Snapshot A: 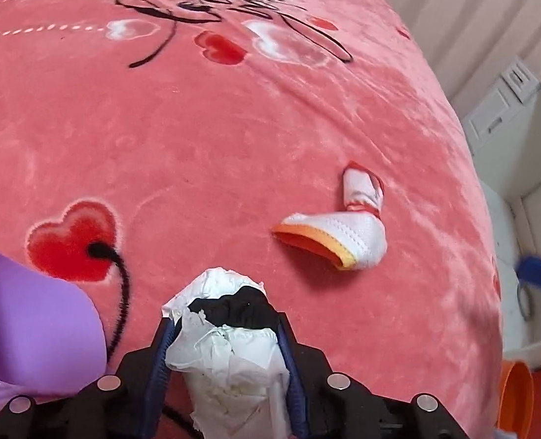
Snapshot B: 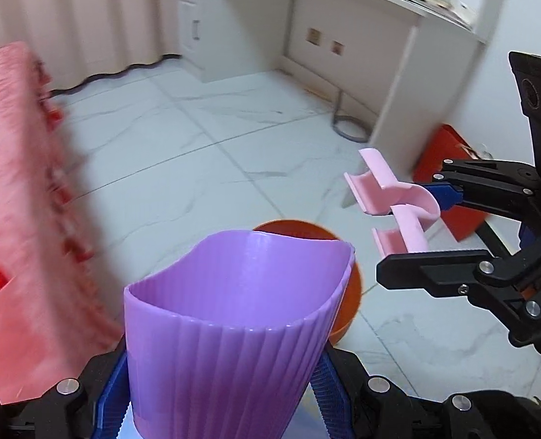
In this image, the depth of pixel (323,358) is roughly 8.7 cm.
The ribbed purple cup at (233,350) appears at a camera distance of 6.0 cm.
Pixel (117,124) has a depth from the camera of 120.7 cm.
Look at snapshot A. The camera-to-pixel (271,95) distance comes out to 23.1 cm.
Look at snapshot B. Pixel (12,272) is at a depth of 23.9 cm.
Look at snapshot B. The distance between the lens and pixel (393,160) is 103.0 cm.
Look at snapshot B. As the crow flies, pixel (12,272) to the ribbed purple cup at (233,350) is 32.6 cm.
